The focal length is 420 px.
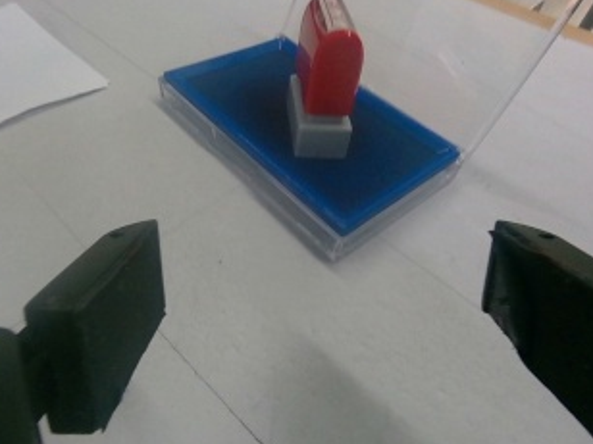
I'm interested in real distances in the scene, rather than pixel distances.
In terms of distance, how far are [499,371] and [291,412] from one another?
0.076m

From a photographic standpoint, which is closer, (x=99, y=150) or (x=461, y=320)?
(x=461, y=320)

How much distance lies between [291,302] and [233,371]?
3.3 cm

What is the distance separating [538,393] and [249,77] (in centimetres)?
19.2

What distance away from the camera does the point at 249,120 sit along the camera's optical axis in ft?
0.655

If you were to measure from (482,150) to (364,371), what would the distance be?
5.87 inches

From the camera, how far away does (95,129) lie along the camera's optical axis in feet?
0.673

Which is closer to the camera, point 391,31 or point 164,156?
point 164,156

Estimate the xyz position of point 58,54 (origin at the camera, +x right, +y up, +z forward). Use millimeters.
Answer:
(-140, 98, 240)

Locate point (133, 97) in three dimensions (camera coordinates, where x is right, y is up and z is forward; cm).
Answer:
(-8.9, 6.9, 22.6)

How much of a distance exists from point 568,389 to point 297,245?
11.1 cm

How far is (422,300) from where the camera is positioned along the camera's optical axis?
164 millimetres

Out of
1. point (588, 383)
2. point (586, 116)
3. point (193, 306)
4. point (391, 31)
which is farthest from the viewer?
point (391, 31)

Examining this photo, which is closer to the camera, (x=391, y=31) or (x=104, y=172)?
(x=104, y=172)

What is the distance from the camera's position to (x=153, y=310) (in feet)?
0.299

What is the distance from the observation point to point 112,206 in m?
0.175

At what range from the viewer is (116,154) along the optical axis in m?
0.195

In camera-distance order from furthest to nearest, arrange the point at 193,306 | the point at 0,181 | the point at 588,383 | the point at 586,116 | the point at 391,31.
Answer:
the point at 391,31 > the point at 586,116 > the point at 0,181 > the point at 193,306 > the point at 588,383

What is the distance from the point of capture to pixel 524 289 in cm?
8.5

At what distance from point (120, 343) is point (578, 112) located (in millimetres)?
305

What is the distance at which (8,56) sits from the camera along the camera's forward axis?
232mm

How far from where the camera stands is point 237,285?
158 millimetres

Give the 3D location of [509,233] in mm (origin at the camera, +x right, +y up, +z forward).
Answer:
(46, -3, 91)
